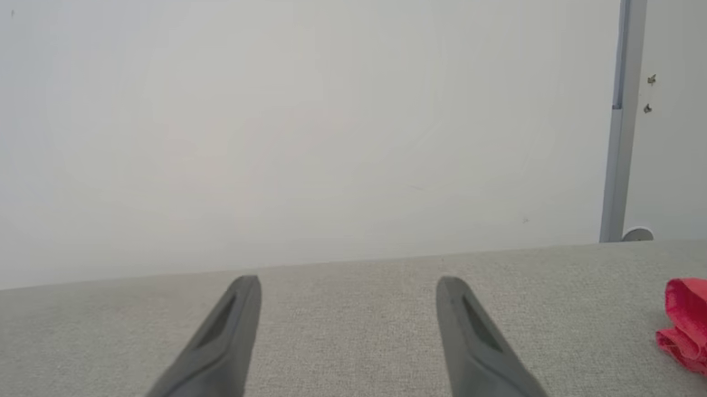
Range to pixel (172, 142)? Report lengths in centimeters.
Approximately 62.6 cm.
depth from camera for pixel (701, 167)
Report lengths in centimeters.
Close to 59.2 cm.
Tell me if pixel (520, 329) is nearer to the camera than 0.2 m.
no
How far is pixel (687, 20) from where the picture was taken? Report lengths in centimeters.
I'd estimate 52.7 cm.
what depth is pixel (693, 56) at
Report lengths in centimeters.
About 54.1 cm from the camera.
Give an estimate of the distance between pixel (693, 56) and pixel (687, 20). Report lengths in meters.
Best guess: 0.044 m.
